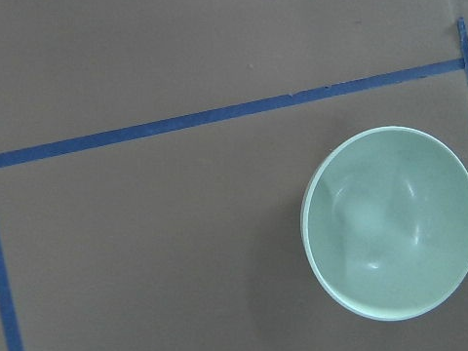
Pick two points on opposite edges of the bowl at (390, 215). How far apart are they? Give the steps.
Physical size ≈ 13.6 cm
Edges: (390, 127), (390, 320)
Size in the image = 320 - 127 = 193 px
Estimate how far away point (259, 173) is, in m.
0.357
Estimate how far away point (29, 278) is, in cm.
32.0
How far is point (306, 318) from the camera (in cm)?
36.0
